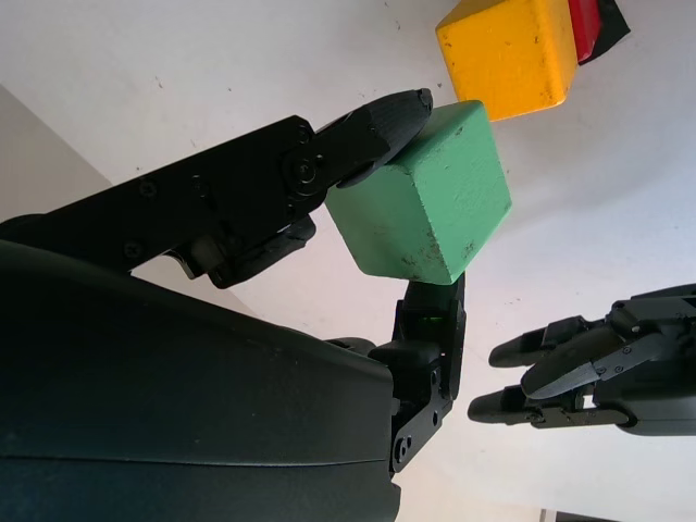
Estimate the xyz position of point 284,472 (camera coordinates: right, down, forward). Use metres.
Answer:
(-0.012, 0.035, 0.071)

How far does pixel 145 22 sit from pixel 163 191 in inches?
15.63

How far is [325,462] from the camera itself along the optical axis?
0.08 m

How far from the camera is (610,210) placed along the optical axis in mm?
312

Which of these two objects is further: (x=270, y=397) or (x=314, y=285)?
(x=314, y=285)

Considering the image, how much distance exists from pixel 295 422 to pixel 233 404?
14 mm

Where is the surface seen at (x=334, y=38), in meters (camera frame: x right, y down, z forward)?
(-0.017, -0.165, 0.314)

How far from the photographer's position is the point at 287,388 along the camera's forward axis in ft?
0.23

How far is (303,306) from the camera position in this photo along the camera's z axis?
60.1cm

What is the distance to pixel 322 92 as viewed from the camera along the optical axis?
35.1 cm

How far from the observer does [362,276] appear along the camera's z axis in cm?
49.4

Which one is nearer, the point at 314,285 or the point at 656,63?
the point at 656,63

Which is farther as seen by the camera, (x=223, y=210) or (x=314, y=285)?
(x=314, y=285)

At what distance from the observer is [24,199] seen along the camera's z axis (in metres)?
0.55

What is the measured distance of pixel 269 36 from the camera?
33.6 centimetres

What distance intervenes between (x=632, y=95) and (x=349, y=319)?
402mm

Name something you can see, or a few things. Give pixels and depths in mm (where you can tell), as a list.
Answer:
- yellow block (507, 54): 181 mm
- green block (421, 209)

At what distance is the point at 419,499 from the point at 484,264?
27.27 inches
